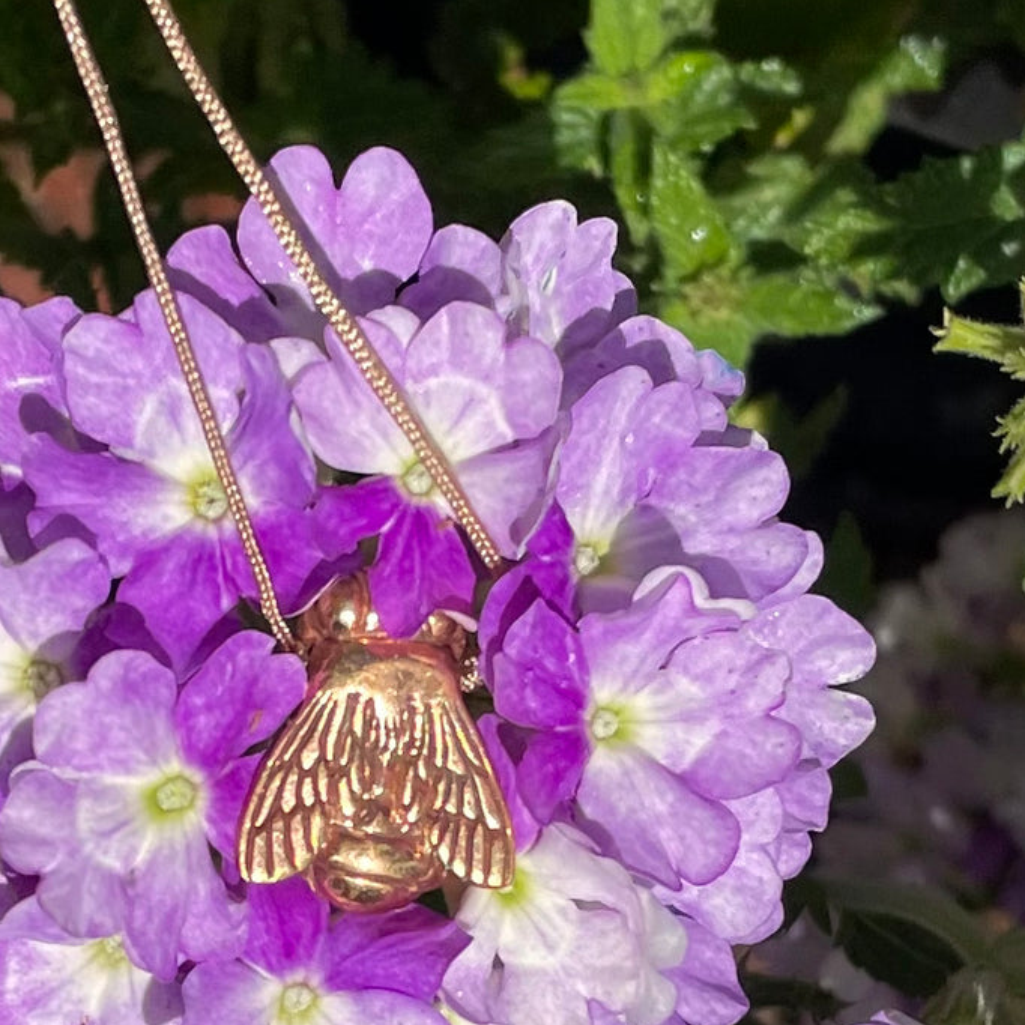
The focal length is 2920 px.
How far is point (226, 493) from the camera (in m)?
0.181
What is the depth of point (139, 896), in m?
0.175
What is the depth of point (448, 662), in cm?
18.1
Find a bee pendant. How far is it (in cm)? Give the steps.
Pixel: (376, 768)
Opposite edges: (364, 577), (382, 910)
Apparent size = √((382 - 364)² + (910 - 577)²) = 333 px
Real size ≈ 2.0 cm
Depth = focal length · real size / apparent size = 2920 · 2.0 / 333 = 17.5 cm
